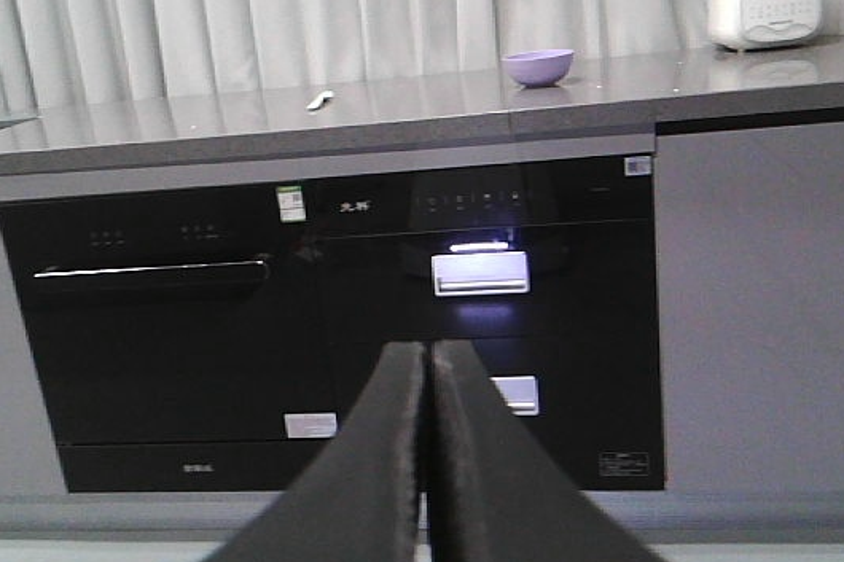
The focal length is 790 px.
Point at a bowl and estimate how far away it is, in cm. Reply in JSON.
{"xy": [543, 67], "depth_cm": 142.7}
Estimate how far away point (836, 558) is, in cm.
136.8
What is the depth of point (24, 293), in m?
1.495
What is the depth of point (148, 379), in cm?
151.3
